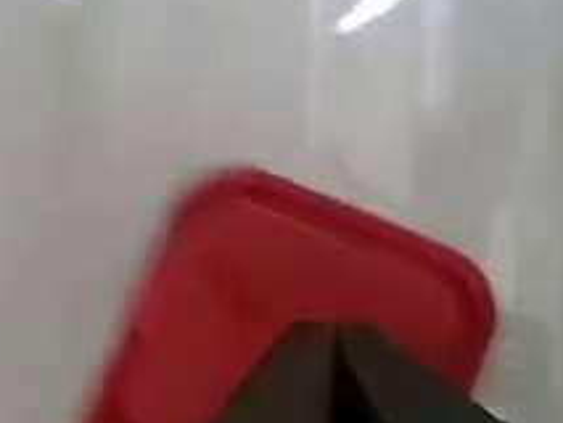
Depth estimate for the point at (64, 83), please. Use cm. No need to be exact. 20 centimetres
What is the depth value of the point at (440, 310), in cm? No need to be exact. 11 centimetres
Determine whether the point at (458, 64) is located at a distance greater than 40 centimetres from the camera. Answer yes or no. no
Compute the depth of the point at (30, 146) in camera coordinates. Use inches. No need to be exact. 8 inches
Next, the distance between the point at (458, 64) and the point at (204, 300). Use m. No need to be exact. 0.11 metres
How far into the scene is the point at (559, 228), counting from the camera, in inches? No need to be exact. 8 inches
